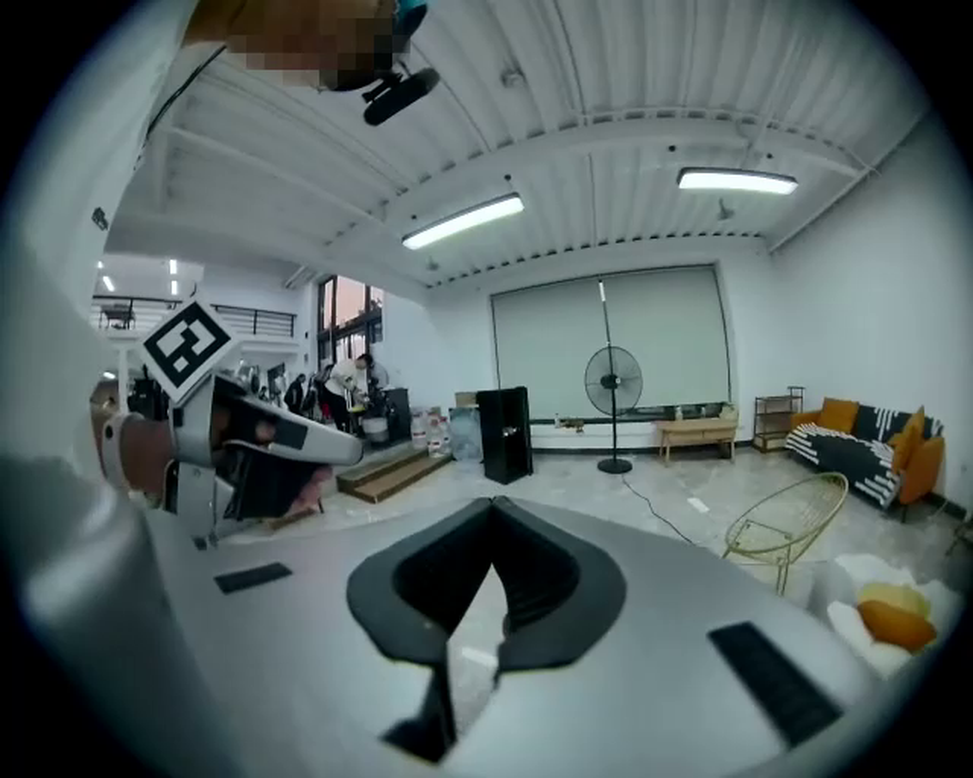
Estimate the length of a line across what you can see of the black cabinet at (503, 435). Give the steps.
Physical size ≈ 54.3 cm
Edge pixels: (483, 438), (530, 433)
Apparent size = √((530 − 483)² + (438 − 433)²) = 47 px
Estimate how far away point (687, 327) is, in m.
2.625
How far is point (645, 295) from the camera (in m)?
2.848
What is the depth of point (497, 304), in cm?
376.7
